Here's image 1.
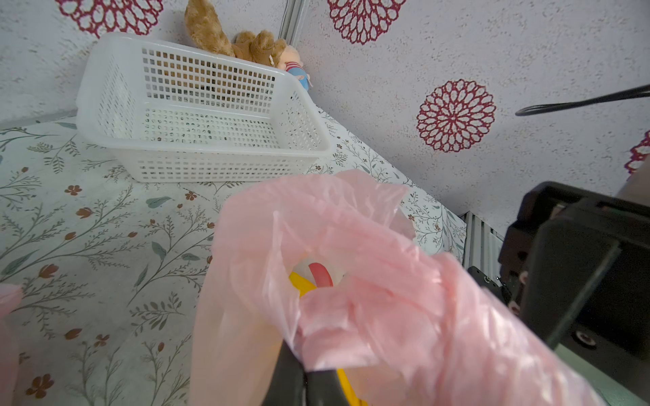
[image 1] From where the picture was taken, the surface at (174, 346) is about twenty-five centimetres away.
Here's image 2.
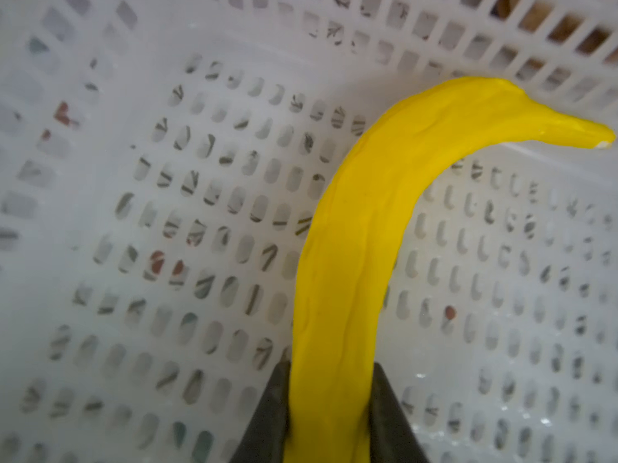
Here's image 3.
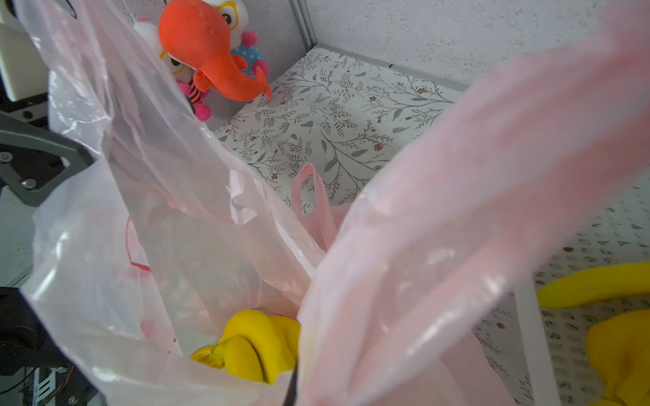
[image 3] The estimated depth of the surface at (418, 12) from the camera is forty-six centimetres.
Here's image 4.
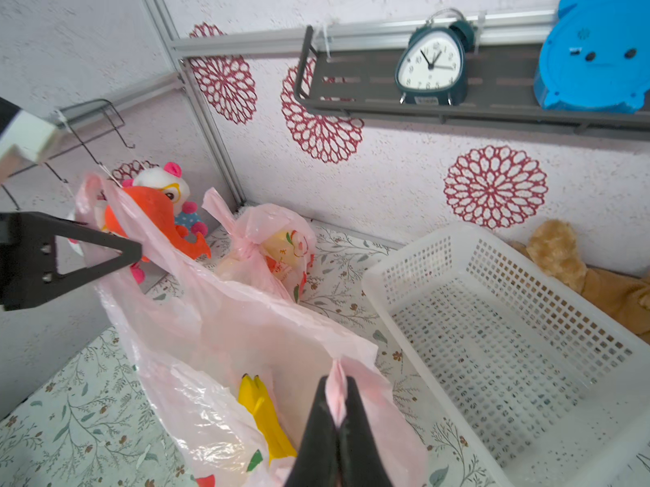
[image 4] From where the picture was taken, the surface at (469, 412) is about forty-one centimetres away.
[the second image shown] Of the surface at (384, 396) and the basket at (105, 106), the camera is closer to the surface at (384, 396).
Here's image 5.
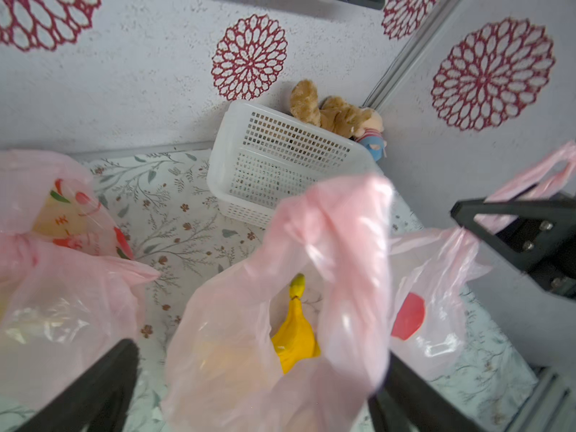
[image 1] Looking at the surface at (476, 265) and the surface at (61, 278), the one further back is the surface at (476, 265).
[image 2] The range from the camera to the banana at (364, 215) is nine centimetres.
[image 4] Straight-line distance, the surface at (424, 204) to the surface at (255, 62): forty-seven centimetres.
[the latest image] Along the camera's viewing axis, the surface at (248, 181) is fifty-four centimetres out.
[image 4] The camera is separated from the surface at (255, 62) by fifty-nine centimetres.
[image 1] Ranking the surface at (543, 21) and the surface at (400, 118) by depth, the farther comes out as the surface at (400, 118).
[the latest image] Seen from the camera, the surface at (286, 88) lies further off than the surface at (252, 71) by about eight centimetres.
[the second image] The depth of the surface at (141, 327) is eleven centimetres.
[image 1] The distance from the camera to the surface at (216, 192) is thirty-eight centimetres.
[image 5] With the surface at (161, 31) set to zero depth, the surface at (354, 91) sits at thirty-eight centimetres.
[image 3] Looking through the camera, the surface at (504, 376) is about twenty-five centimetres away.
